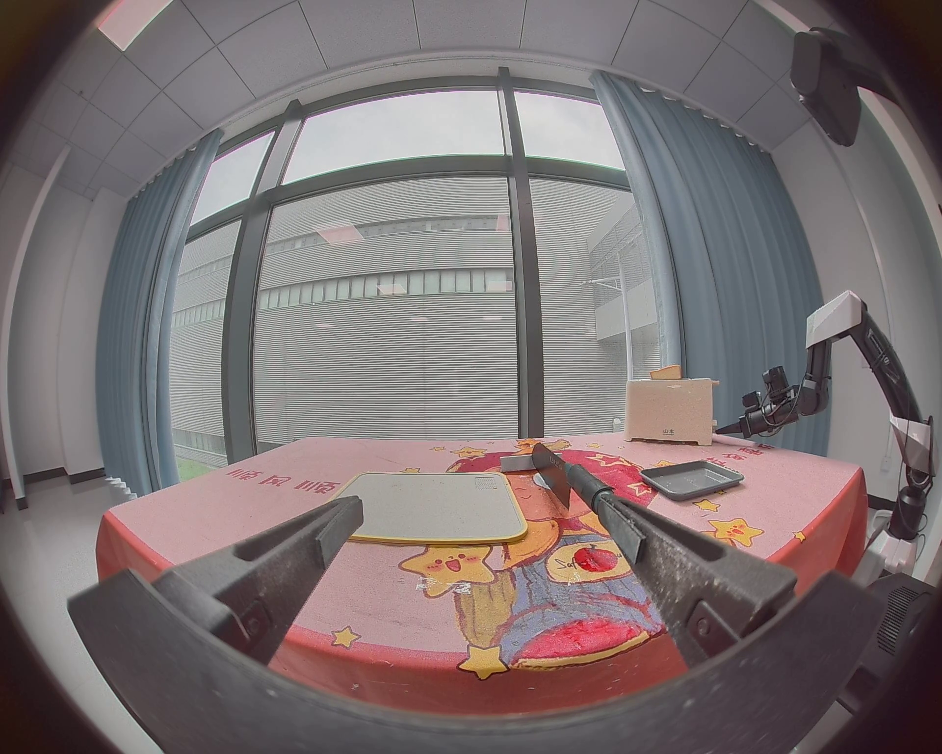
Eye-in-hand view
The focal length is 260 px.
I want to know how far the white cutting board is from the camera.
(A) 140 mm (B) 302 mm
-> (B) 302 mm
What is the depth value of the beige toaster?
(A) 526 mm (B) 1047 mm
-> (A) 526 mm
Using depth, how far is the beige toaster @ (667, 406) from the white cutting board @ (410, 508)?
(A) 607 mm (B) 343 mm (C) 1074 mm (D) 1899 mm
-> (A) 607 mm
